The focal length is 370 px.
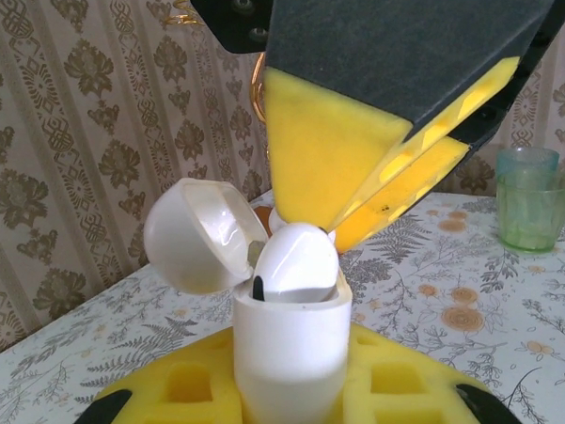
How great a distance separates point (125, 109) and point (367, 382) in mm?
573

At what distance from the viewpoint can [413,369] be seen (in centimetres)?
6.7

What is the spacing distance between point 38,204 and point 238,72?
1.454 ft

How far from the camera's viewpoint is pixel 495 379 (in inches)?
11.96

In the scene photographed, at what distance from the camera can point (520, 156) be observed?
53.2 cm

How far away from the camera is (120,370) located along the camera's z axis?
374mm

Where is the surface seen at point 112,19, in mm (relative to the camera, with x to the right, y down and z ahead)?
(-240, -272, 514)

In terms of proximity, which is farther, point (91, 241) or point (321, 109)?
point (91, 241)

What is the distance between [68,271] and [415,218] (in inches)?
20.76

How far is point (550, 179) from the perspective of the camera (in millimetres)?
464

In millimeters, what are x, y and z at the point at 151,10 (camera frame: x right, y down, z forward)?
(-202, -311, 563)

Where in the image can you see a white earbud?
(297,259)

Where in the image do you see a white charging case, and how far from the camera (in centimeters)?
(292, 347), 5.6 centimeters

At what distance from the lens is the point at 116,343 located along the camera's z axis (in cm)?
41.6

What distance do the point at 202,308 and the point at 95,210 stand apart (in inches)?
8.64

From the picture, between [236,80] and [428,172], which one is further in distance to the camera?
[236,80]

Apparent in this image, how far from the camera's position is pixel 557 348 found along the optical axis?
324mm

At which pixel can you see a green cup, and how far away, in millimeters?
(532,206), 433 millimeters

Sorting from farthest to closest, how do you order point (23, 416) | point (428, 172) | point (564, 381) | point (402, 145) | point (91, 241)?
point (91, 241), point (23, 416), point (564, 381), point (428, 172), point (402, 145)

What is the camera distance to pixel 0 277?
1.431 feet
